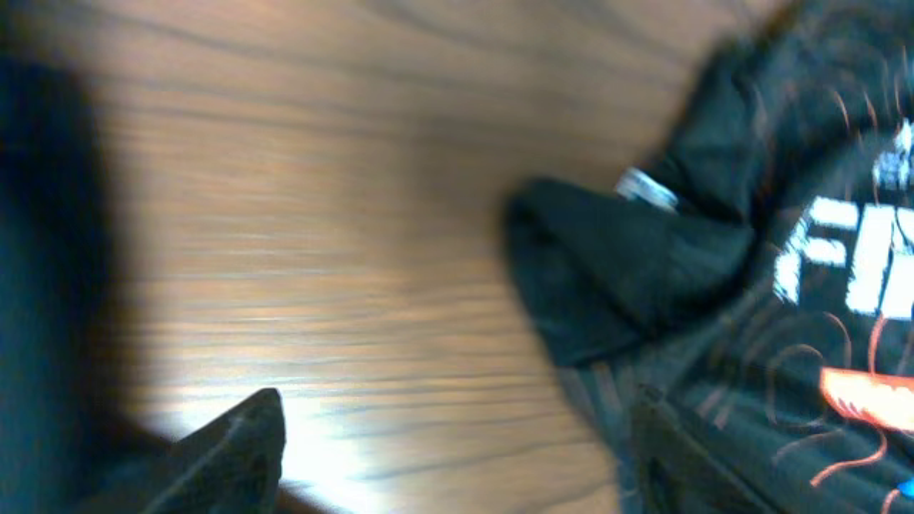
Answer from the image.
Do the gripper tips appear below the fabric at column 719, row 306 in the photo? Yes.
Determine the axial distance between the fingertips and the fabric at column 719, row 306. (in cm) 11.8 centimetres along the approach axis.
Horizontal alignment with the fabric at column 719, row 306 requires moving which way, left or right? Easy: right.
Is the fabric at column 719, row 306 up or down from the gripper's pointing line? Move down.
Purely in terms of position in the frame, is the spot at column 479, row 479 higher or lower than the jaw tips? The spot at column 479, row 479 is lower in the frame.
